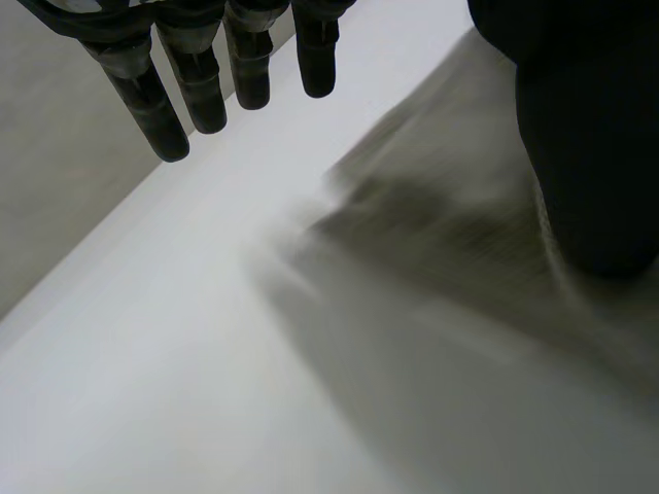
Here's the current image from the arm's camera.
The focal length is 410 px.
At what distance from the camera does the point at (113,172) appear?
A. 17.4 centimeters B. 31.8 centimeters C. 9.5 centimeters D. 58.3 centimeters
D.

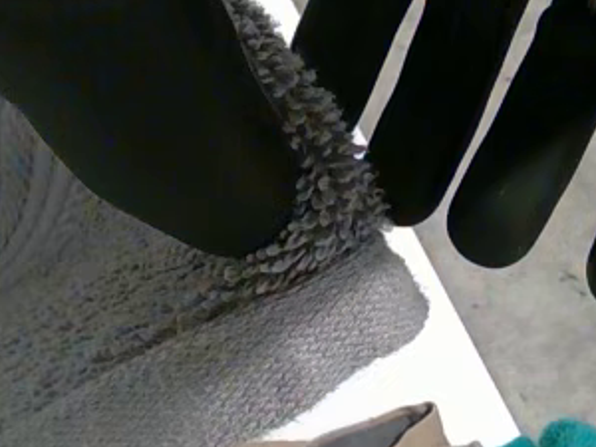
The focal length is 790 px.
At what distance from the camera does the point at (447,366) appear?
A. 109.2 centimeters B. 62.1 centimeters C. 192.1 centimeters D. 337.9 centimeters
B.

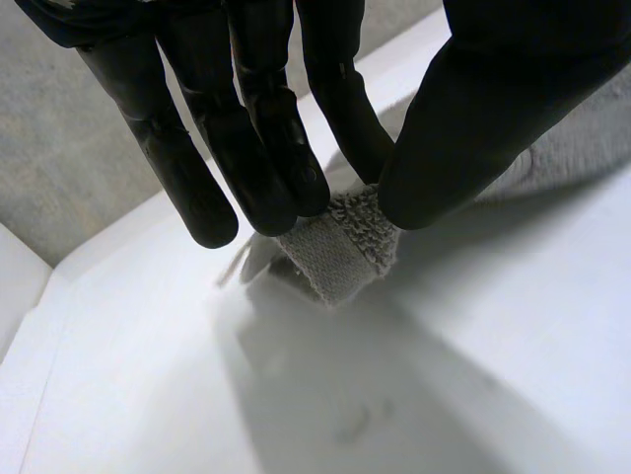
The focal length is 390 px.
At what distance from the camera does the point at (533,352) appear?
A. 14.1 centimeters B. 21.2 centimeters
A.

